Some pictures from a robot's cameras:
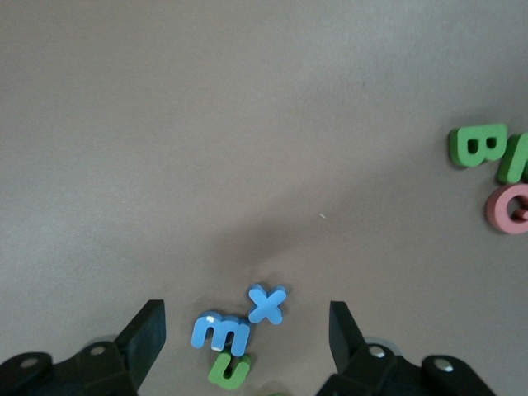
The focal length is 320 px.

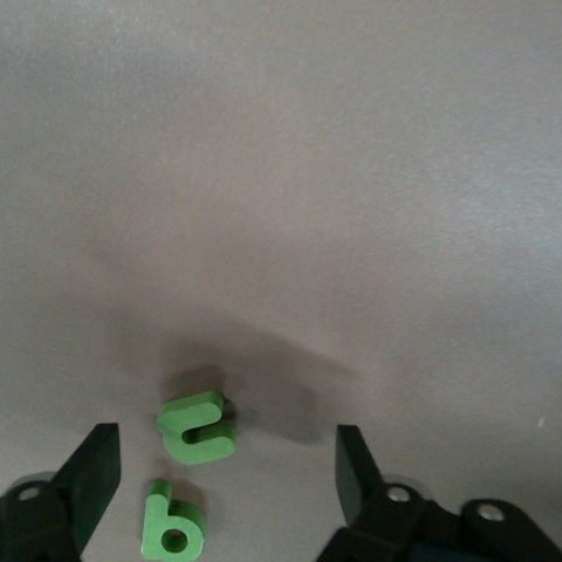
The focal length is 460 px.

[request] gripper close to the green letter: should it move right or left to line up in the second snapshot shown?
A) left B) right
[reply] A) left
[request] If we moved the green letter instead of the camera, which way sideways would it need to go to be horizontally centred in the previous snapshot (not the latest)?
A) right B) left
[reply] B) left
